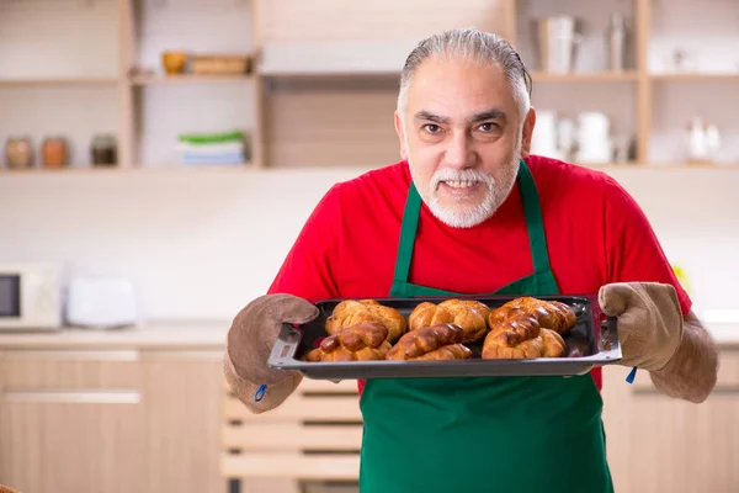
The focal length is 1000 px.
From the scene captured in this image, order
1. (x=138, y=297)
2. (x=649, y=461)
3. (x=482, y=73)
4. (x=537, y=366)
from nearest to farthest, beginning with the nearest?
1. (x=537, y=366)
2. (x=482, y=73)
3. (x=649, y=461)
4. (x=138, y=297)

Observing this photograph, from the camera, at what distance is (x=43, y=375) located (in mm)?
3807

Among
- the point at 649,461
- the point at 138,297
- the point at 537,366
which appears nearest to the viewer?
the point at 537,366

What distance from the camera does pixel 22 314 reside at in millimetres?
3959

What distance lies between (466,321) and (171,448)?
2.55 meters

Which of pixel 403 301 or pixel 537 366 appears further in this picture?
pixel 403 301

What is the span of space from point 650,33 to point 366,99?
1225mm

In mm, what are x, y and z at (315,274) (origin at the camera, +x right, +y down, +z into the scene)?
(-94, 49, 1765)

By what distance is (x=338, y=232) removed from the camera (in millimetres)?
1758

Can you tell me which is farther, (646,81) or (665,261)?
(646,81)

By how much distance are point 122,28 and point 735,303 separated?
2.81 metres

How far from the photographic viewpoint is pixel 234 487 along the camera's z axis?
347 centimetres

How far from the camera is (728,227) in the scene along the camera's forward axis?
4.30m

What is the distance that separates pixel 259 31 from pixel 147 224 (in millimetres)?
1027

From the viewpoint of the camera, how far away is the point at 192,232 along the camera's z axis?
439 cm

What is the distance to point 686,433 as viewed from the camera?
3.69m

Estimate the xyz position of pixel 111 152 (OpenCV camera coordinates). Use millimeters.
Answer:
(-1061, -387, 4121)

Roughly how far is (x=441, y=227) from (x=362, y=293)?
0.59 feet

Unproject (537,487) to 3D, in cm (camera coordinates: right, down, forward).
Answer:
(27, 39, 162)

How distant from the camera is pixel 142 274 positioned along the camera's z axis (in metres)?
4.42

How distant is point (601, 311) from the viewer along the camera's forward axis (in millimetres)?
1466

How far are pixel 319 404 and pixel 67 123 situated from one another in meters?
1.76

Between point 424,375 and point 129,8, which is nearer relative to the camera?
point 424,375
